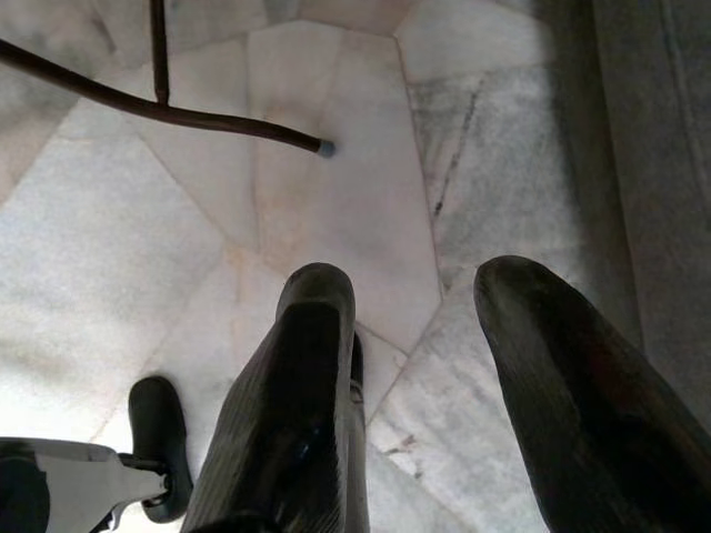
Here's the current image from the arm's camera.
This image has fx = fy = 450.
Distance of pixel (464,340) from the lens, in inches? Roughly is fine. It's roughly 25 inches from the lens.
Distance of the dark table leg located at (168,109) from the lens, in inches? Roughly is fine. It's roughly 21 inches from the lens.
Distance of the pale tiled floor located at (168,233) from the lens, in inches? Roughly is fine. It's roughly 26 inches from the lens.
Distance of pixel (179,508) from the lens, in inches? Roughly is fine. It's roughly 24 inches from the lens.
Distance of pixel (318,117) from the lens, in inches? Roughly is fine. It's roughly 26 inches from the lens.
